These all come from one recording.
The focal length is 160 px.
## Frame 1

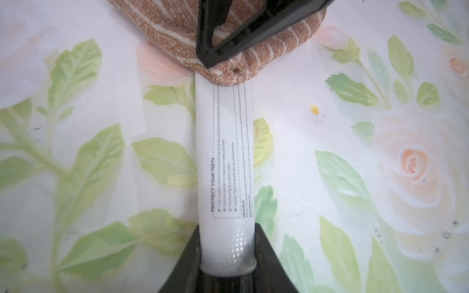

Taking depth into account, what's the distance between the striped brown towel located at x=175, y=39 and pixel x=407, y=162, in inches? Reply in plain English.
Between the striped brown towel located at x=175, y=39 and pixel x=407, y=162, the distance is 8.3 inches.
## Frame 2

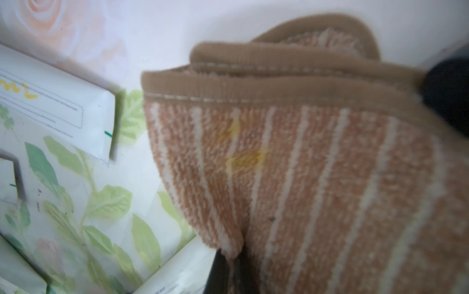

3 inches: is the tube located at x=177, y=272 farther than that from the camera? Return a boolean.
True
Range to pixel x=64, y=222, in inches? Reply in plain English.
The image puts pixel x=64, y=222 at a depth of 6.3 inches.
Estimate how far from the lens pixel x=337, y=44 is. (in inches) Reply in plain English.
The depth of pixel x=337, y=44 is 2.6 inches.
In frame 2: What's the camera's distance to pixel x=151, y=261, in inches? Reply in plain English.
Pixel x=151, y=261 sits 5.5 inches from the camera.
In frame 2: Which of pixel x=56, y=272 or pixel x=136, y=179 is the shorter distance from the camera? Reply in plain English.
Between pixel x=136, y=179 and pixel x=56, y=272, the nearer to the camera turns out to be pixel x=136, y=179.
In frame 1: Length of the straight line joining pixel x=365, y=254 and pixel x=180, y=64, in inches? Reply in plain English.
As the crow flies, pixel x=365, y=254 to pixel x=180, y=64 is 7.2 inches.
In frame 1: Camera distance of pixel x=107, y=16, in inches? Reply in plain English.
The estimated depth of pixel x=107, y=16 from the camera is 5.0 inches.
